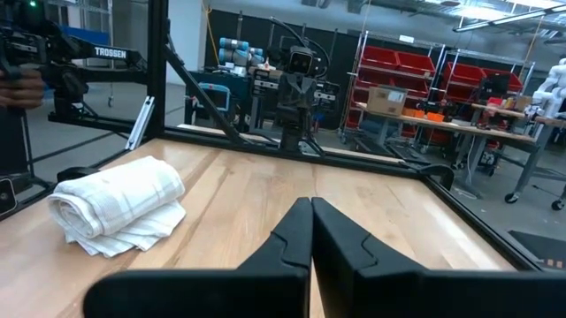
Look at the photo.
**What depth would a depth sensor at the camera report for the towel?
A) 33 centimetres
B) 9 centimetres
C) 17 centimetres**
A

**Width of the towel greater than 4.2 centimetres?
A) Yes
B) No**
A

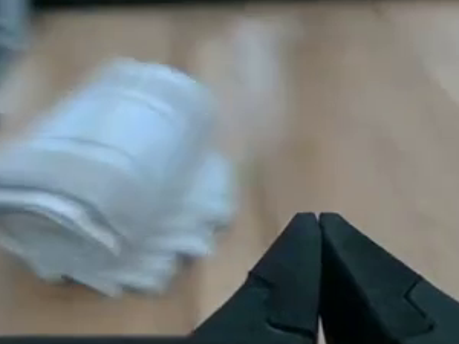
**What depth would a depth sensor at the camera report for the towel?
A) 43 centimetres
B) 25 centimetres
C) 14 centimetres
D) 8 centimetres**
B

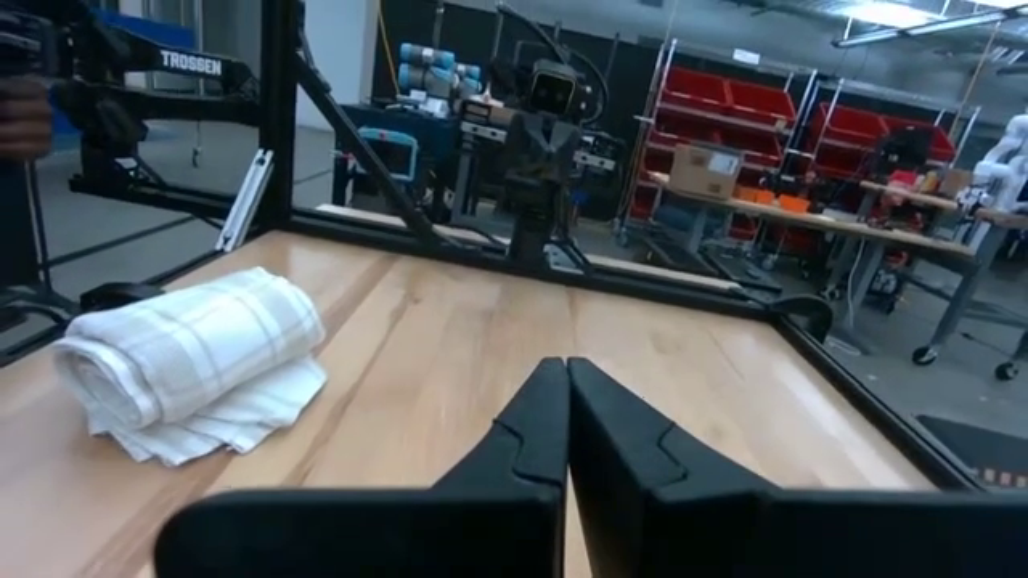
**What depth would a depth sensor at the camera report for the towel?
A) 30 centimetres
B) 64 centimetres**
A

